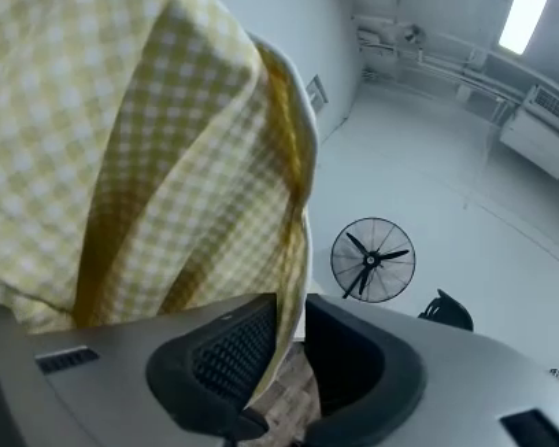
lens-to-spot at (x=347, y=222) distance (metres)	2.3
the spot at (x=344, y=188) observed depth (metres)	2.4
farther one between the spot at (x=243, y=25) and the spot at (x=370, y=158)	spot at (x=370, y=158)
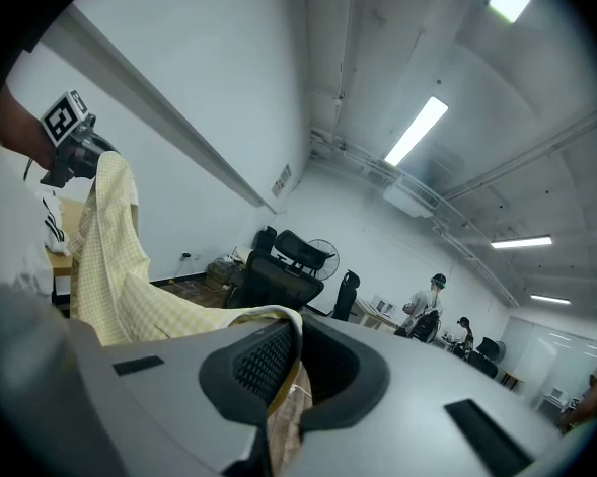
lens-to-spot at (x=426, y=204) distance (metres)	2.4
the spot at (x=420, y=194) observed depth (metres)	2.3
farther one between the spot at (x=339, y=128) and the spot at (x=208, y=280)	spot at (x=339, y=128)
